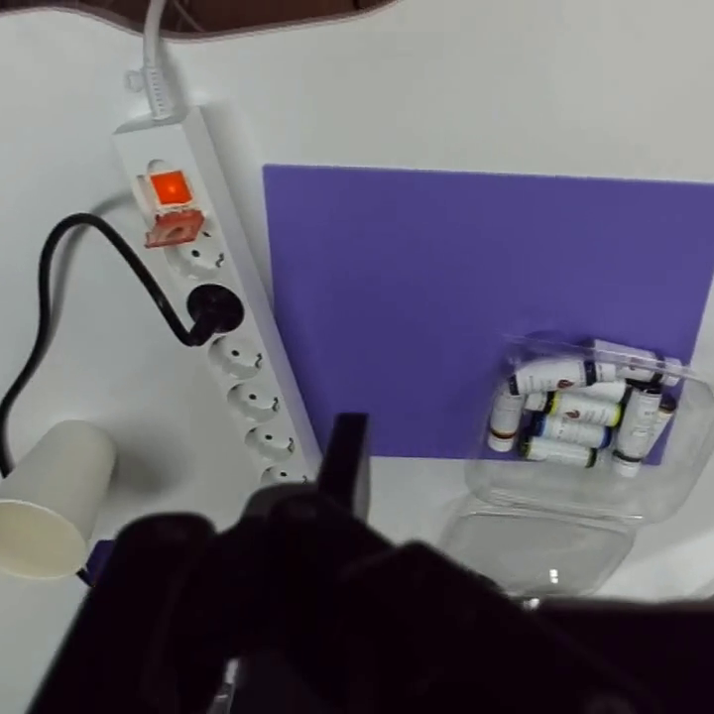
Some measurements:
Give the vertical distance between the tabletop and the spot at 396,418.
0 mm
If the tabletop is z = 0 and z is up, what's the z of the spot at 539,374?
39 mm
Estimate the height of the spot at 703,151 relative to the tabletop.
0 mm
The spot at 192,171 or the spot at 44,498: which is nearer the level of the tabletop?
the spot at 192,171
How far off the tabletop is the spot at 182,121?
37 mm
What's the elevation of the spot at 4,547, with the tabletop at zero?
102 mm
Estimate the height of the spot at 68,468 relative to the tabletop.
56 mm
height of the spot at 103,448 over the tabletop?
16 mm
